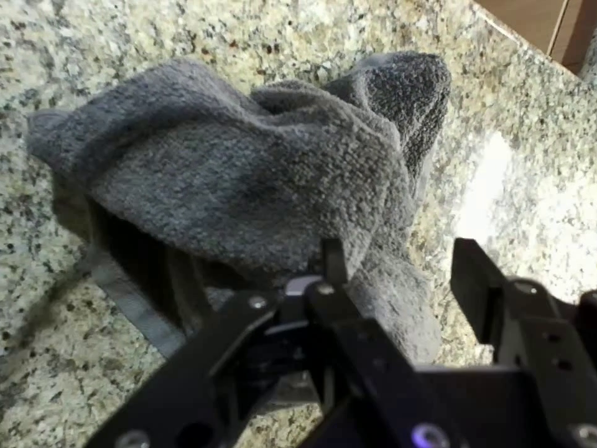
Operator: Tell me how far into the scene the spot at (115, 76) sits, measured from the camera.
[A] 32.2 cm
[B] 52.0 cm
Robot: A
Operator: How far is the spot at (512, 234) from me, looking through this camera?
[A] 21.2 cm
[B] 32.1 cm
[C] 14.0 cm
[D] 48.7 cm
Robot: D
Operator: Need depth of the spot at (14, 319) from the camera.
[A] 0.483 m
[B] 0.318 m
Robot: B
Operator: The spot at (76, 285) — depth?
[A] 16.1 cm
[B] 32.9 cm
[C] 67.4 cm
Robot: B
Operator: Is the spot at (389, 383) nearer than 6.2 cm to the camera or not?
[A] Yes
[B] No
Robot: B
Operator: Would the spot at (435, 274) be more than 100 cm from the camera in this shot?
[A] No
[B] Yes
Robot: A
